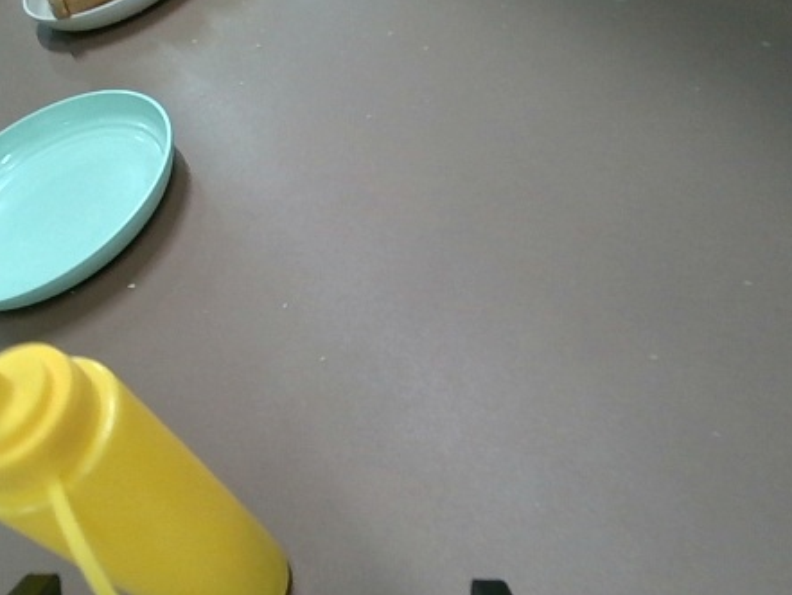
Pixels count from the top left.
Which way along the left-right axis of the frame is the mint-green plate at (45, 204) from the hand?

Left.

To put the yellow squeeze bottle at the mint-green plate at (45, 204), which way in the frame must it move? Answer with up or down.

Up.

Based on the image, should the gripper go left or right to approach the yellow squeeze bottle?

Left.

Seen from the camera, does the yellow squeeze bottle have to move closer or farther to get over to the mint-green plate at (45, 204)?

Farther.

